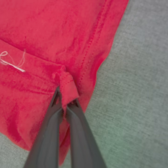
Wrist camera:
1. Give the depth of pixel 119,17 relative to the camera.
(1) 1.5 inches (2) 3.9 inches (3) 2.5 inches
2
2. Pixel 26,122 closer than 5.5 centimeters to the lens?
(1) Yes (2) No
2
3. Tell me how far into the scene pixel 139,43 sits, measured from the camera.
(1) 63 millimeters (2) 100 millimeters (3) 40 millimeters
2
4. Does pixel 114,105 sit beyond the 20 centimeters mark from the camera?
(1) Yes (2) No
2
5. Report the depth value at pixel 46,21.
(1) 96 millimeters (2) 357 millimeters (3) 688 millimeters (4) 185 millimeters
1
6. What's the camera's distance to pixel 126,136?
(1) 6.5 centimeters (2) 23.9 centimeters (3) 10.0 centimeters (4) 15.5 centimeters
3
